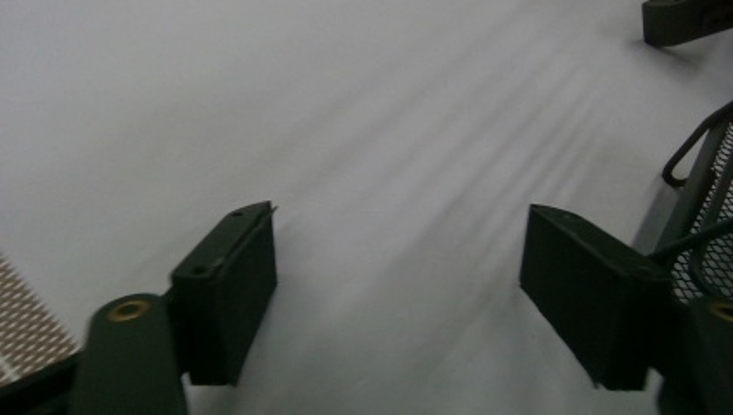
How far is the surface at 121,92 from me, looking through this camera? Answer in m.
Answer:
About 0.123 m from the camera.
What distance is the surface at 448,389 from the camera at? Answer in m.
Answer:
Looks like 0.099 m.
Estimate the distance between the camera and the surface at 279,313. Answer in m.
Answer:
About 0.101 m.
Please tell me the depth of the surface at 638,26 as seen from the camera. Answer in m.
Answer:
0.178 m.
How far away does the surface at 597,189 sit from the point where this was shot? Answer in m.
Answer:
The surface at 597,189 sits about 0.134 m away.
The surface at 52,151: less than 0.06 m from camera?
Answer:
No.
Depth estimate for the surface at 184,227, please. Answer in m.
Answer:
Close to 0.108 m.
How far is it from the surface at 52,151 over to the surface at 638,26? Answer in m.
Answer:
Around 0.244 m, point to point.
